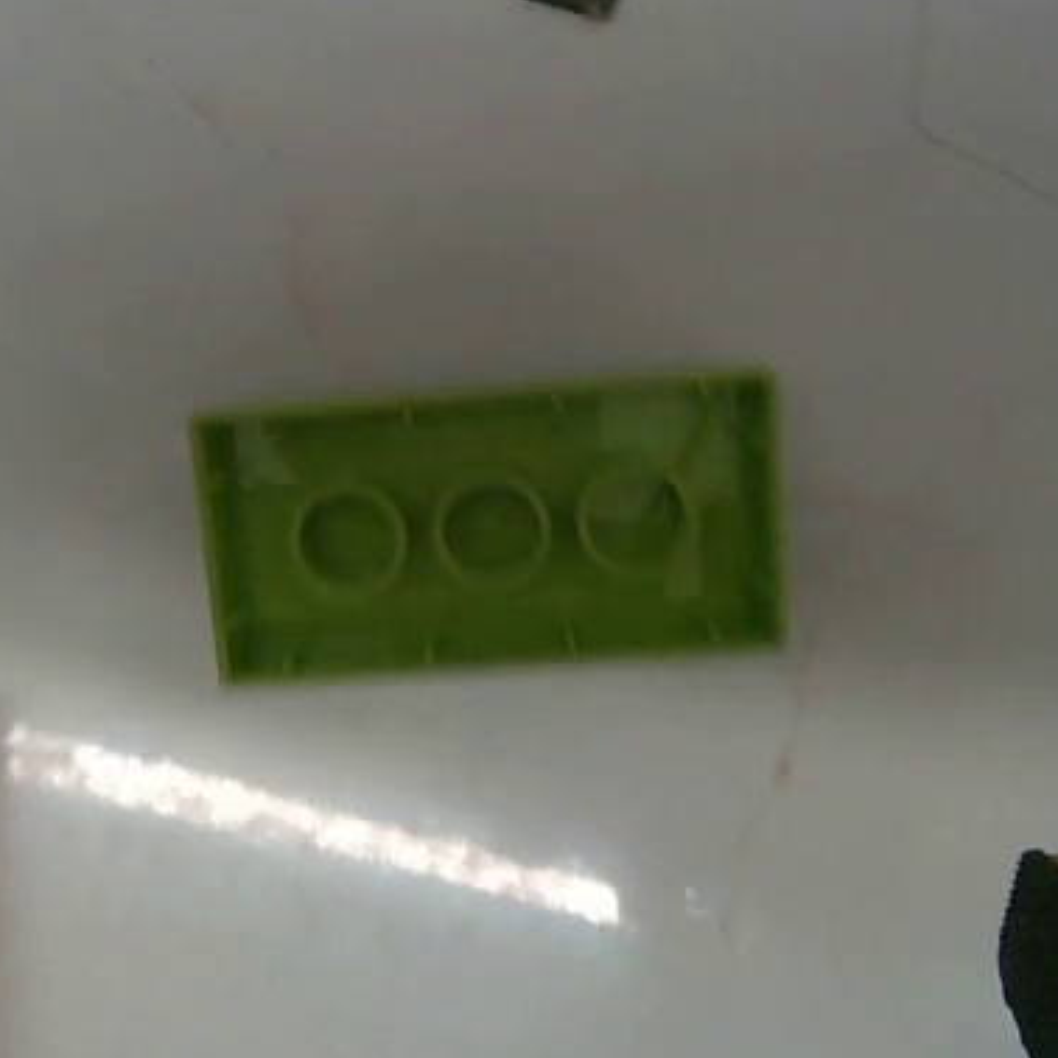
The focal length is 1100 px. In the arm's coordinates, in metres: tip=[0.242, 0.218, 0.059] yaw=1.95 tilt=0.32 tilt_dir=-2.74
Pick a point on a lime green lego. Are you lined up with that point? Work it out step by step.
Lime green lego: at (491, 522)
Going straight down, the gripper lands at: (473, 722)
Offset right in the image ≈ 0.002 m
Offset up in the image ≈ 0.027 m
Image right, in the arm's axes = (cos(yaw), sin(yaw)) = (cos(1.95), sin(1.95)) = (-0.370, 0.929)
Image up, in the arm's axes = (-sin(yaw), cos(yaw)) = (-0.929, -0.370)
Move = offset right × image right + offset up × image up = 0.002 × (-0.370, 0.929) + 0.027 × (-0.929, -0.370) = (-0.026, -0.008) m
New position = tip + move = (0.242, 0.218) + (-0.026, -0.008) = (0.216, 0.210) m
Length of the move = √((-0.026)² + (-0.008)²) = 0.027 m
Lined up (within 0.02 m)? 0.027 ≥ 0.02, so no
